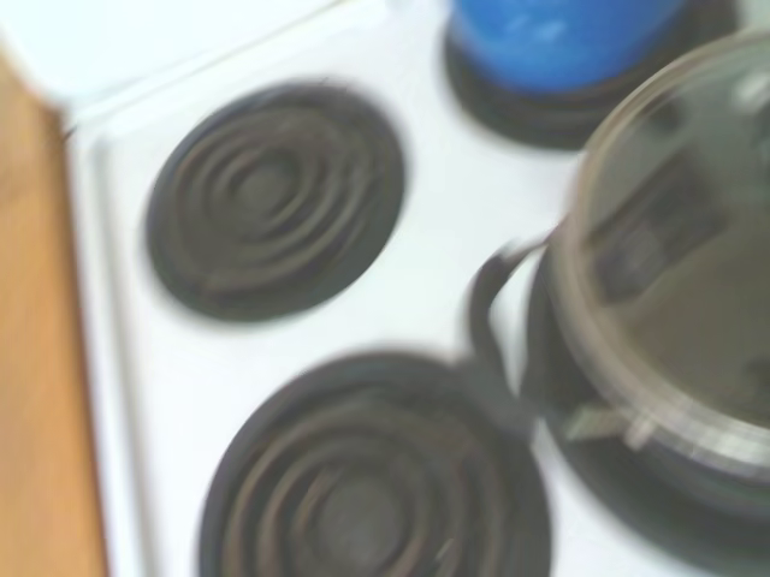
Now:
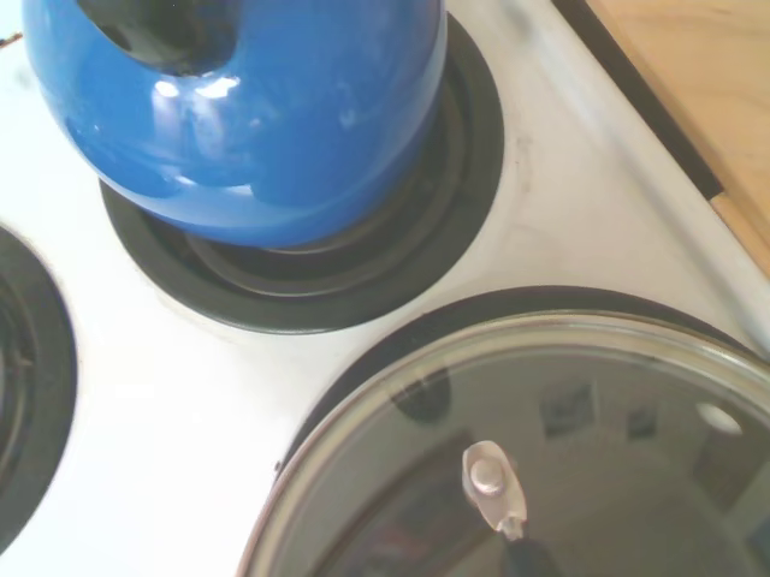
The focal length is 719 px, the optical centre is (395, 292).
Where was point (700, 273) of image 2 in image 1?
out of view
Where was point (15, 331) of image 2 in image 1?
[351, 157]
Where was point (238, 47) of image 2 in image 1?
out of view
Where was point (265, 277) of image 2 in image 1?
[521, 121]
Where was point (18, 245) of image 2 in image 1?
[355, 108]
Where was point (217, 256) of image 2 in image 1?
[487, 110]
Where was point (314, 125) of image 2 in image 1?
out of view
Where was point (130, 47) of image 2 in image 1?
out of view
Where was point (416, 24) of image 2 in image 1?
out of view
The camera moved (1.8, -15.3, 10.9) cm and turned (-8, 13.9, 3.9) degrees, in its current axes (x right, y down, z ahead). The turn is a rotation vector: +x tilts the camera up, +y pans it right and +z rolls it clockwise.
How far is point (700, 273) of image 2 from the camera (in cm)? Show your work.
Same point in image 1: out of view, so can't triangulate
Depth ≈ 29.9 cm
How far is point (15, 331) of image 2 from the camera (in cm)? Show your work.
Same point in image 1: (351, 157)
Lens distortion: small
Without the rotation = (351, 157) rotated by (8, -13.9, -3.9) degrees = (150, 50)
Parallax in y = 50 − 331 = -281 px
Pixels from centre = 50 − 292 = -242 px
Depth = (focal length × move down − pixels from centre × move ahead) / parallax = (719 × (-15.3) − (-242) × 10.9) / (-281) = (-11000.7 − (-2637.8)) / (-281) = -8362.9 / (-281) = 29.8 cm
